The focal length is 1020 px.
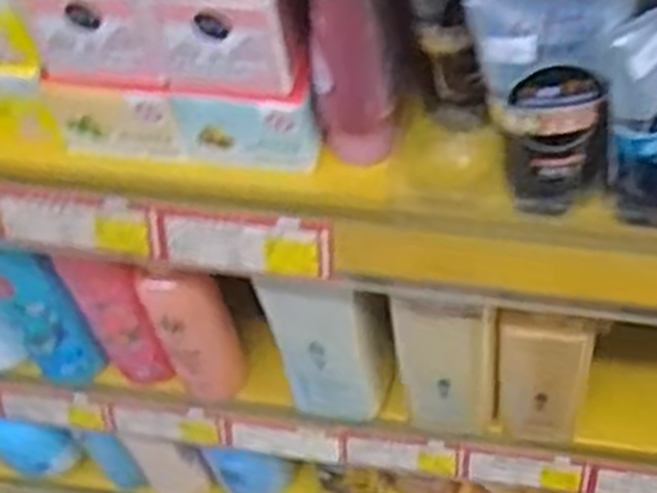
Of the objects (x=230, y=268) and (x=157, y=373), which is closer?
(x=230, y=268)

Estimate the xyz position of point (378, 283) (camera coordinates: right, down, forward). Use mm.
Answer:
(31, 23, 620)

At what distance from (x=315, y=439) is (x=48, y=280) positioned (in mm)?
230

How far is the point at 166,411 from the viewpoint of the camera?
853mm

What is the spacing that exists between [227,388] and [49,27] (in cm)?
35.1

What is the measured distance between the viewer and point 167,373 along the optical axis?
80.1cm

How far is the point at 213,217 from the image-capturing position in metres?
0.567

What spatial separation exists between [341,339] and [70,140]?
0.704 ft

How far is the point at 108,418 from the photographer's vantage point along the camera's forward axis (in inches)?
32.83

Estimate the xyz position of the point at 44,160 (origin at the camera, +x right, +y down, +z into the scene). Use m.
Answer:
(-0.148, -0.045, 0.561)

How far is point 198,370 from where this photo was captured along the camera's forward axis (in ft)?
2.487

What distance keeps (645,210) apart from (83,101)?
0.975 feet

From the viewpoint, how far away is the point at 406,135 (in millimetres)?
556

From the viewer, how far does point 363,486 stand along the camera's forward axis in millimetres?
992

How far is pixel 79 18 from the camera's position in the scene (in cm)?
51.0

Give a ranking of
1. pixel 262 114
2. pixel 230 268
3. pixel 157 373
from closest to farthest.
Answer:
1. pixel 262 114
2. pixel 230 268
3. pixel 157 373

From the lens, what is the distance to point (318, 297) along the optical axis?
0.636 m

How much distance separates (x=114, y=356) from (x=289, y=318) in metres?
0.183

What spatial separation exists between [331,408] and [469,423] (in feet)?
0.339

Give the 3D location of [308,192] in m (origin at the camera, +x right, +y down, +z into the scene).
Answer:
(-0.010, -0.029, 0.558)

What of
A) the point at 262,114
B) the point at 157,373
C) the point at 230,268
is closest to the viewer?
the point at 262,114
